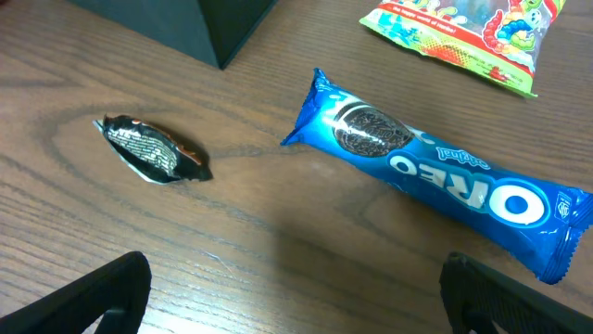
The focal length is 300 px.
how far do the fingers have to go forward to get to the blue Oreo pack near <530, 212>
6.6cm

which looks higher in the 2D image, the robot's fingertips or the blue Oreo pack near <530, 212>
the blue Oreo pack near <530, 212>

